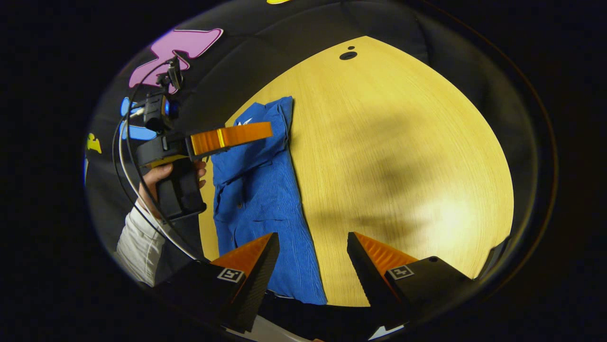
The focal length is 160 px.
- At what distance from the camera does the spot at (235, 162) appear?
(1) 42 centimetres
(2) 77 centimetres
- 1
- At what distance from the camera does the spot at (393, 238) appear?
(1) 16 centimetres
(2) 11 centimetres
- 1
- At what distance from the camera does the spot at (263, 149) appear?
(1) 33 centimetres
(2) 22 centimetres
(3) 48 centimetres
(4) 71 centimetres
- 1
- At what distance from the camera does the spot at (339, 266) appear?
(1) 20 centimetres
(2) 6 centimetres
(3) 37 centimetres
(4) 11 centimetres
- 1
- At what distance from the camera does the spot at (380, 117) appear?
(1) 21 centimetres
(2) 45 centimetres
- 1
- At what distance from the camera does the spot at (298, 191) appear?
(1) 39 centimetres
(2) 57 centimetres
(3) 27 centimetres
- 3
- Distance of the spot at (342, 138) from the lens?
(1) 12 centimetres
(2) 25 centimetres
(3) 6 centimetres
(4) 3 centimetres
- 2
